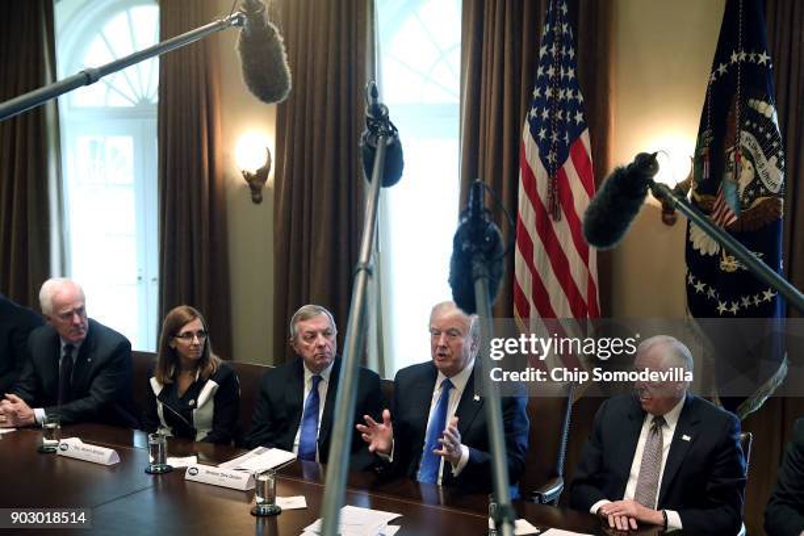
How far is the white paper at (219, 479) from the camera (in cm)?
270.1
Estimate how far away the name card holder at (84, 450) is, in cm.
301.6
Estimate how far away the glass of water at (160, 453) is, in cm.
285.4
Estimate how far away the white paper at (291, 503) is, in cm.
250.4
